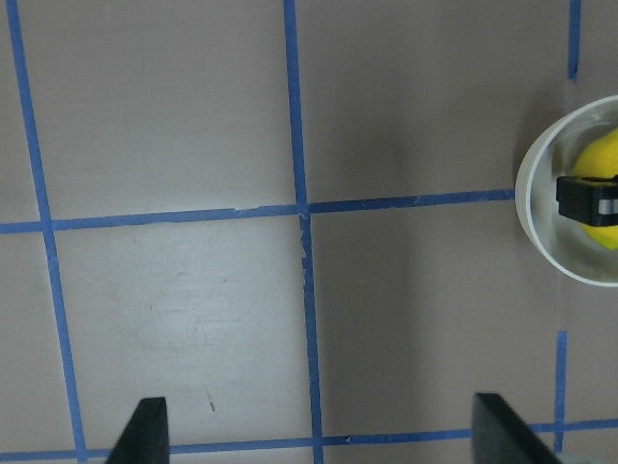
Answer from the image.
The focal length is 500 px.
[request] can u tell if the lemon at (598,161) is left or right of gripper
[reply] Right
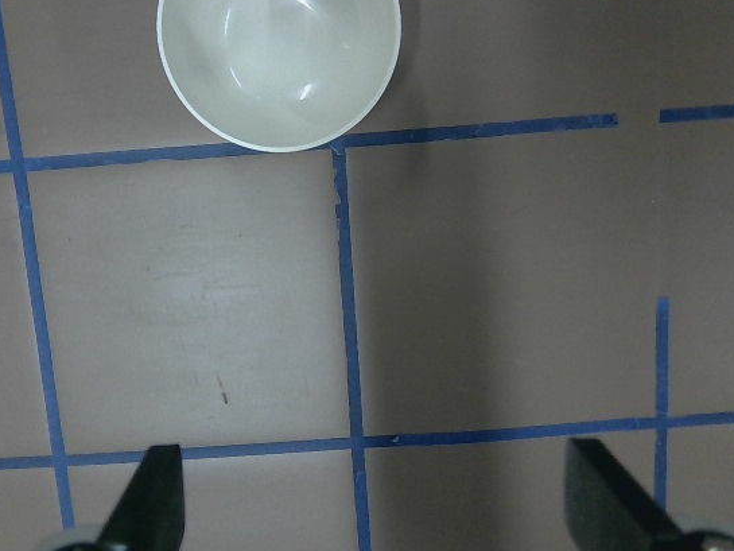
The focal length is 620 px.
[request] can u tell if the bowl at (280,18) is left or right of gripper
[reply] Left
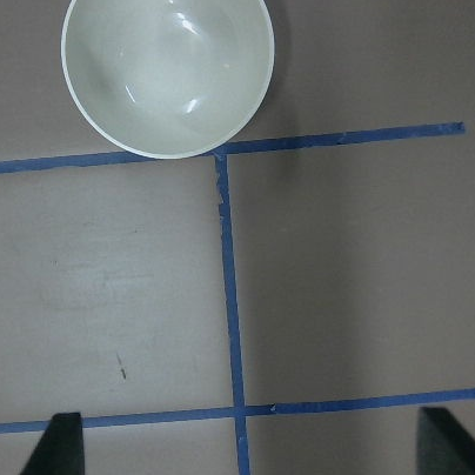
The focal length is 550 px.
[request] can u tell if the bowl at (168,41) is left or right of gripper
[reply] Left
